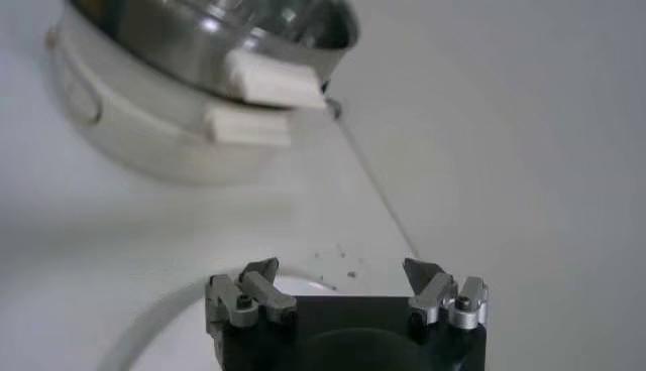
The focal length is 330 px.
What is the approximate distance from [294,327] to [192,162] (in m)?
0.24

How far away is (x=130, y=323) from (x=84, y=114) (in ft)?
0.65

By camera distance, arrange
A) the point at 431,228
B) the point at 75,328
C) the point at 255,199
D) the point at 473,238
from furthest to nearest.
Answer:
the point at 431,228 → the point at 473,238 → the point at 255,199 → the point at 75,328

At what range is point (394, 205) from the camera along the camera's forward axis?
0.52 metres

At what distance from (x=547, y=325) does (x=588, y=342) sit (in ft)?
0.14

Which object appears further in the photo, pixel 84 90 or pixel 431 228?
pixel 431 228

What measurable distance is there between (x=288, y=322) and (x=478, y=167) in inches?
16.70

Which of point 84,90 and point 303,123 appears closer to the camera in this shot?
point 84,90

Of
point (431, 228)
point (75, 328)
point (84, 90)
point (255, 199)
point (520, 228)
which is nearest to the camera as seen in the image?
point (75, 328)

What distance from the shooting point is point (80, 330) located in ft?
0.85

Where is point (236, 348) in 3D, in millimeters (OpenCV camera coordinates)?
(-36, 64, 130)

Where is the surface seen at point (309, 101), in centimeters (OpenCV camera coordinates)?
(-1.7, -8.3, 31.9)

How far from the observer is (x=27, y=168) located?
290 mm

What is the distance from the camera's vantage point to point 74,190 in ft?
0.99

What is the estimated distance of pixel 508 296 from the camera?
0.45m

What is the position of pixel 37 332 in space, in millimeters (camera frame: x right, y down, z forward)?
(-217, 109, 247)

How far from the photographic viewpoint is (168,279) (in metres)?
0.31

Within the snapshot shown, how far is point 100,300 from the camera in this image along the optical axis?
27.4 cm

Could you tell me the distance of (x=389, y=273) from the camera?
1.493ft

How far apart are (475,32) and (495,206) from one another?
0.838 ft

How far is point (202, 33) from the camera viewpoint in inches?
10.33

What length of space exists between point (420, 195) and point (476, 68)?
0.21m

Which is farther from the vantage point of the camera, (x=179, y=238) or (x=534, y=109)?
(x=534, y=109)
